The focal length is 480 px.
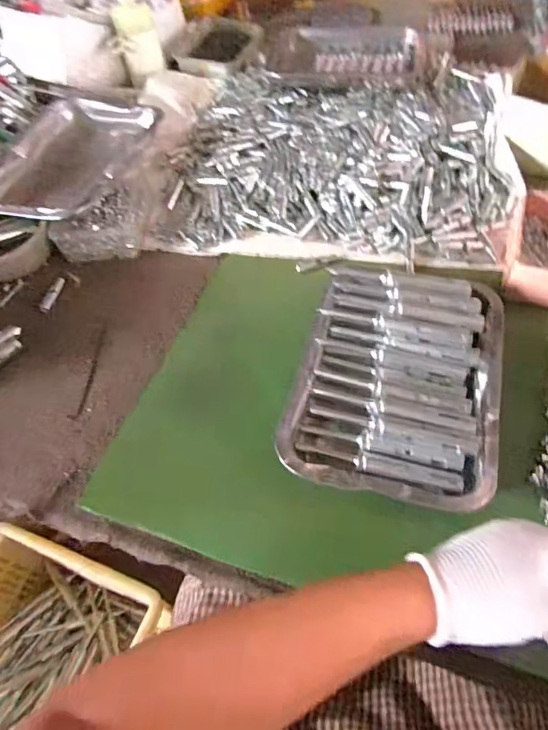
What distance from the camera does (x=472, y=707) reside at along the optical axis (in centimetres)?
43.4

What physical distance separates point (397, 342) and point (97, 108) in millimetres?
589

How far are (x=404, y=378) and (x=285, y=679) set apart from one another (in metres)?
0.27

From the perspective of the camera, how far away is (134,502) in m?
0.46

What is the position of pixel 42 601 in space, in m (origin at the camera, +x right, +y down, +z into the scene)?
(-0.390, 0.396, 0.858)

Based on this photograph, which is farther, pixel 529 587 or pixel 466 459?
pixel 466 459

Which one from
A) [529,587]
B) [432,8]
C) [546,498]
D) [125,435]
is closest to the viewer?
[529,587]

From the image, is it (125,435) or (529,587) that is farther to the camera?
(125,435)

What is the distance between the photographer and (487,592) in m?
0.28

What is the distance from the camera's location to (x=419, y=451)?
41.2cm

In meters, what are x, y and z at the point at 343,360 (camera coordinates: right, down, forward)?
(0.071, -0.006, 0.486)

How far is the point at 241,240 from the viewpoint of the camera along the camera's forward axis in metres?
0.62

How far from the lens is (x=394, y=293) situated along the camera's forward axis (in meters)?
0.48

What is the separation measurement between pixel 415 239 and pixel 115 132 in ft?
1.57

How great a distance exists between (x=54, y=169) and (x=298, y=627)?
653 millimetres

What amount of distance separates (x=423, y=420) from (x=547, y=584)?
0.526 feet

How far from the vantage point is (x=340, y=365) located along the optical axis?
48.2cm

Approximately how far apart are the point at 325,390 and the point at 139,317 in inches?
9.79

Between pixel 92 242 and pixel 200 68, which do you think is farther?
pixel 200 68

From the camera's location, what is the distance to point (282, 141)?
0.68 metres

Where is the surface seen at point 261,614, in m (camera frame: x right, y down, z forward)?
(-0.007, 0.155, 0.312)

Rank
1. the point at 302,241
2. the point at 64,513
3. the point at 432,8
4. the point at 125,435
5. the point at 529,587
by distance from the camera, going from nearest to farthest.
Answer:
the point at 529,587, the point at 64,513, the point at 125,435, the point at 302,241, the point at 432,8

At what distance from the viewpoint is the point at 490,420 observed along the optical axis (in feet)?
1.35
